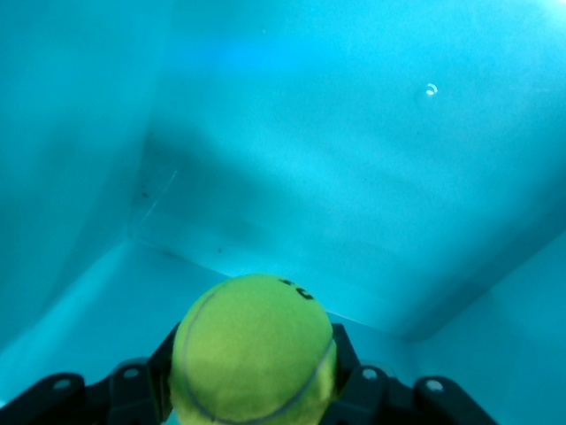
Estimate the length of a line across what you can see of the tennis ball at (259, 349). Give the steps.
True span ≈ 5.6 cm
Edges: (173, 349), (335, 349)
Span in the image = 335 - 173 = 162 px
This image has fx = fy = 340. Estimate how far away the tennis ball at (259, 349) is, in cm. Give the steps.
Depth = focal length · true span / span in the image = 340 · 5.6 / 162 = 11.8 cm
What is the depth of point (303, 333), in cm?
11.5
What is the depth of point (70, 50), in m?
0.096
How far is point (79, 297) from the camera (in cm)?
17.4
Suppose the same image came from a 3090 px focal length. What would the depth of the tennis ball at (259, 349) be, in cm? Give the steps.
Depth = focal length · true span / span in the image = 3090 · 5.6 / 162 = 106.8 cm
